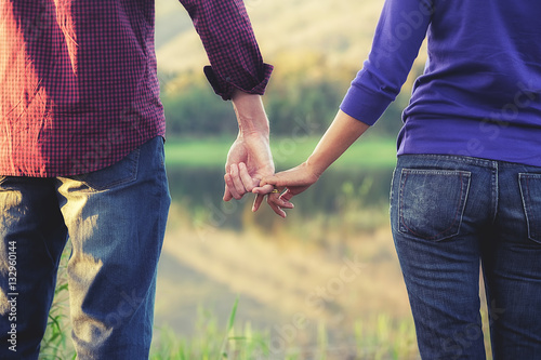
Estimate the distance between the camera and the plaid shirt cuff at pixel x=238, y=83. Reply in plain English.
The camera sees the plaid shirt cuff at pixel x=238, y=83 at a depth of 6.7 feet.

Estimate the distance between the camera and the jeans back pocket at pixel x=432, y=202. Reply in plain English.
The camera sees the jeans back pocket at pixel x=432, y=202 at a depth of 6.0 feet.

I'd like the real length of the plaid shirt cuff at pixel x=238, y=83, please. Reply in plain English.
In real life, the plaid shirt cuff at pixel x=238, y=83 is about 0.4 feet long.

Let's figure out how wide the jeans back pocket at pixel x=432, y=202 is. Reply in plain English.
The jeans back pocket at pixel x=432, y=202 has a width of 0.5 feet.

